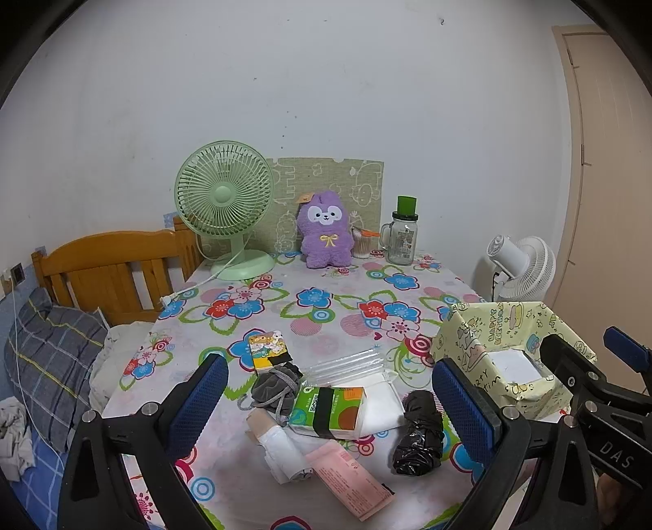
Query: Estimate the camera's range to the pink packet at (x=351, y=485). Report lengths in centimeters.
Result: The camera is 17.8 cm from the pink packet at (x=351, y=485).
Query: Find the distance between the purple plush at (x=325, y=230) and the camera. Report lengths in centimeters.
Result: I'd estimate 64.1 cm.
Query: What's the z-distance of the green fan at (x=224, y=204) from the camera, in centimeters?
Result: 46.6 cm.
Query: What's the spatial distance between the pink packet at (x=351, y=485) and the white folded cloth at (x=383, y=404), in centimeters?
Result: Close to 10.2 cm.
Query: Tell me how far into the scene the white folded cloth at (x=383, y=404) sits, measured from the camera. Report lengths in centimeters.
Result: Estimated at 25.5 cm.
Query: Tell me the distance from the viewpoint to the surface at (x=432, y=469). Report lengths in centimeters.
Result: 18.3 cm or so.
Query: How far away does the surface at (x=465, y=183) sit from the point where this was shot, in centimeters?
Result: 75.1 cm, roughly.
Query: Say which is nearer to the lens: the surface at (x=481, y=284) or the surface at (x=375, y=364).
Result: The surface at (x=375, y=364) sits closer.
